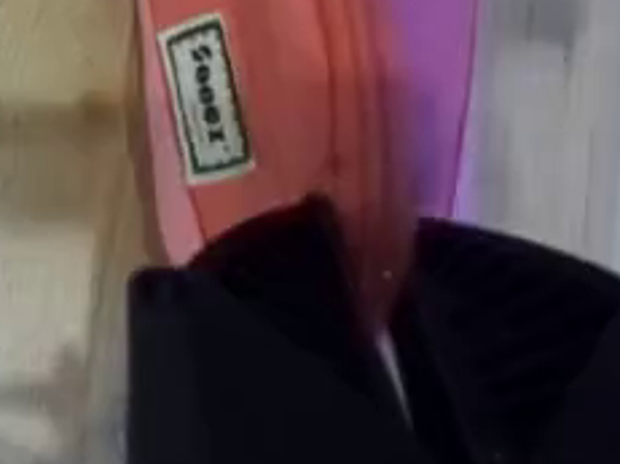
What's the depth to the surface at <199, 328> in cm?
roughly 14.3 centimeters

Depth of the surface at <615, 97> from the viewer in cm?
roughly 28.6 centimeters

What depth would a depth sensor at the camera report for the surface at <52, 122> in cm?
roughly 25.2 centimeters

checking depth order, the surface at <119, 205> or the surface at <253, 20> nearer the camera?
the surface at <253, 20>

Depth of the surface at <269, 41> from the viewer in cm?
roughly 19.8 centimeters

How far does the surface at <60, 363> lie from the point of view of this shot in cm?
roughly 25.0 centimeters

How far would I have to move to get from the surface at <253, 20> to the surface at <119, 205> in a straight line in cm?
roughly 7.6 centimeters

